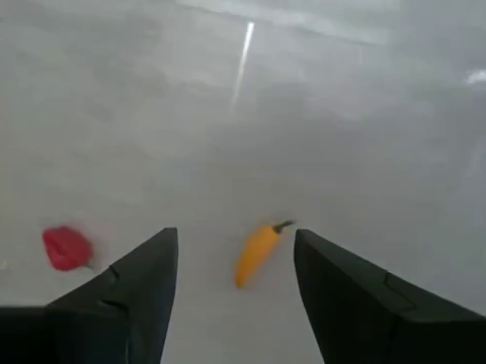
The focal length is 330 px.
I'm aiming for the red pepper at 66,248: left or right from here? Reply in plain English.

I'd say left.

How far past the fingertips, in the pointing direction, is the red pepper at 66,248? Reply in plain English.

It's 11.7 cm.

